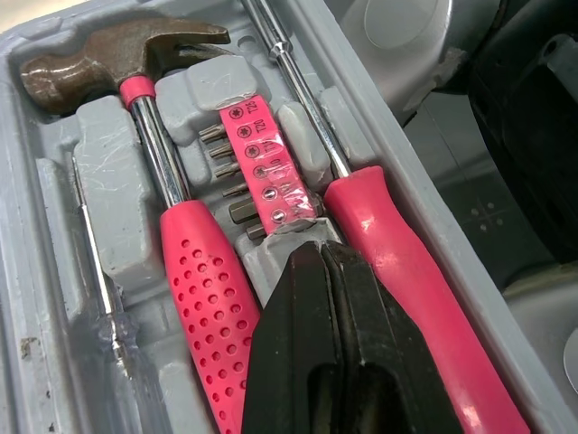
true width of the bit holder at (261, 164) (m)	0.015
